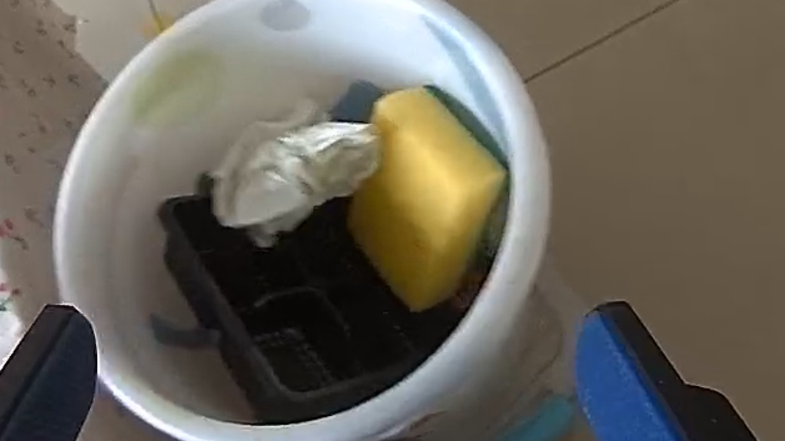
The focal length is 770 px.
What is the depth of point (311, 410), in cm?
27.2
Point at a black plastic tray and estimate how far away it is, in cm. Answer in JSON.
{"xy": [316, 336], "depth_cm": 32.1}
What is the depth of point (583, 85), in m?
0.607
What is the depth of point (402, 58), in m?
0.327
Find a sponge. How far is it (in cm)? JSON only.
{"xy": [427, 201], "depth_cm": 31.4}
